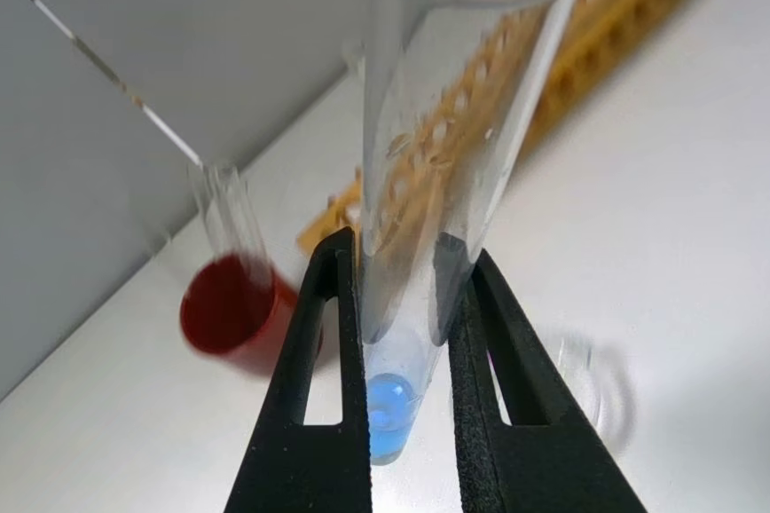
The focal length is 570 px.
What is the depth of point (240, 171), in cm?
59.0
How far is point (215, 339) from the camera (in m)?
0.43
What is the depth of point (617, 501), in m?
0.07
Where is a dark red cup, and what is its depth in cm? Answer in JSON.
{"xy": [237, 310], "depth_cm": 44.4}
